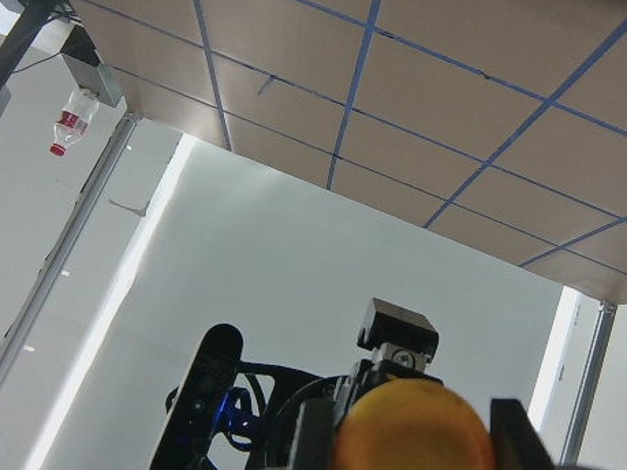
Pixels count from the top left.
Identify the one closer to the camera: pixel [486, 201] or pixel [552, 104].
Pixel [552, 104], it seems.
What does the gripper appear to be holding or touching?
A rounded orange object.
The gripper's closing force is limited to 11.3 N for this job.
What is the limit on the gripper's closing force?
11.3 N
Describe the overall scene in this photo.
The view is tilted and shows a tan surface divided into a grid by blue lines, next to a plain white area. Dark mechanical parts with some cables are in the lower part of the picture, and a rounded orange object is close to the camera. Metal rails run along the left and right sides.
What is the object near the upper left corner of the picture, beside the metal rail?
It is a clear plastic bottle with a red label and a red cap.
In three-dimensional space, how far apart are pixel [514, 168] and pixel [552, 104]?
I'd say 22.2 centimetres.
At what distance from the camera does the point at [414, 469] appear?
14.4 centimetres, roughly.
